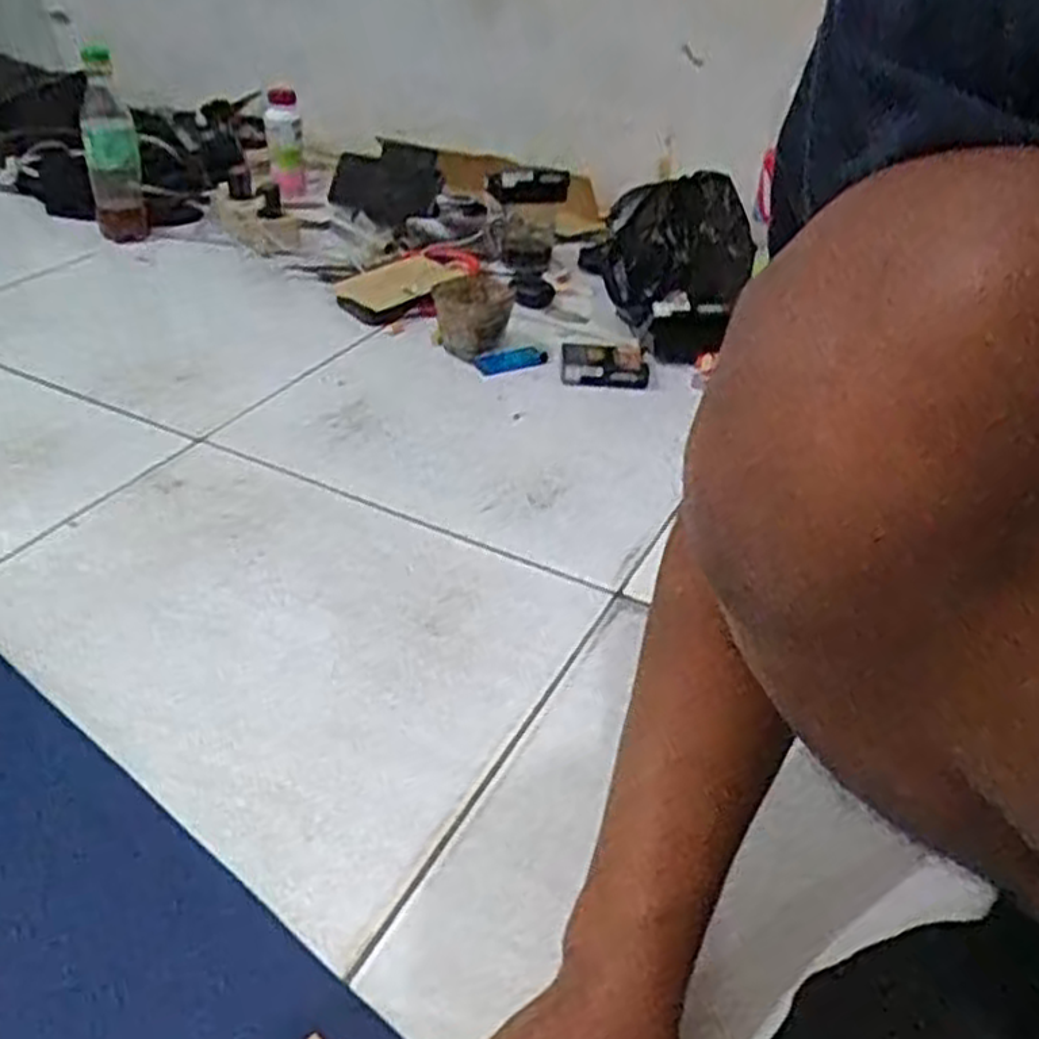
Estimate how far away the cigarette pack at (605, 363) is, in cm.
98.1
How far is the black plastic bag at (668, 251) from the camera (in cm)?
109.0
